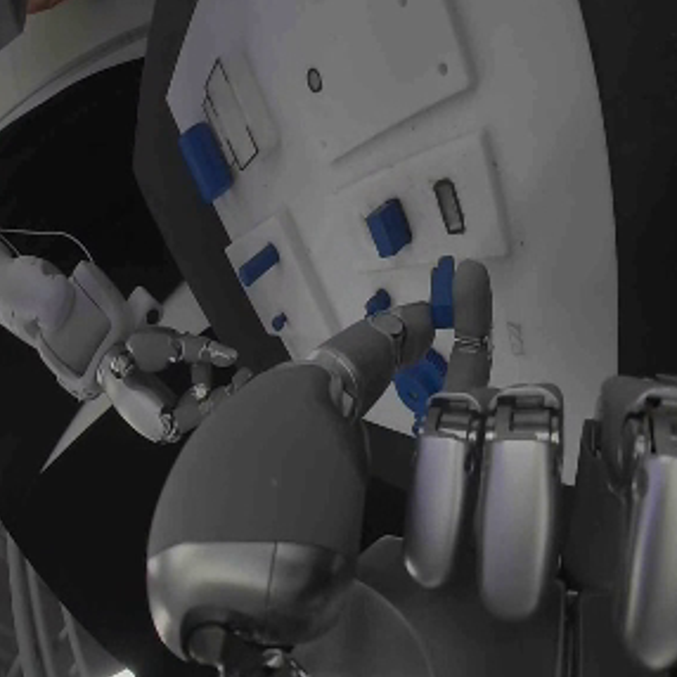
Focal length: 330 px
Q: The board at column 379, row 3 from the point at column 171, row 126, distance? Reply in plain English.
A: In the real scene, the board at column 379, row 3 and the point at column 171, row 126 are separated by 14.2 inches, point to point.
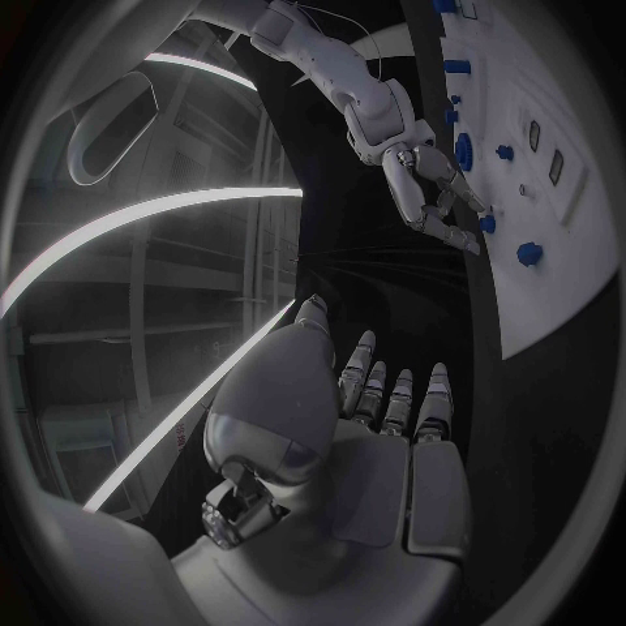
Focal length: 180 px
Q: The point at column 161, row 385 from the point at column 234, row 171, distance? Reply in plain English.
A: In the real scene, the point at column 161, row 385 and the point at column 234, row 171 are separated by 102.1 inches, point to point.
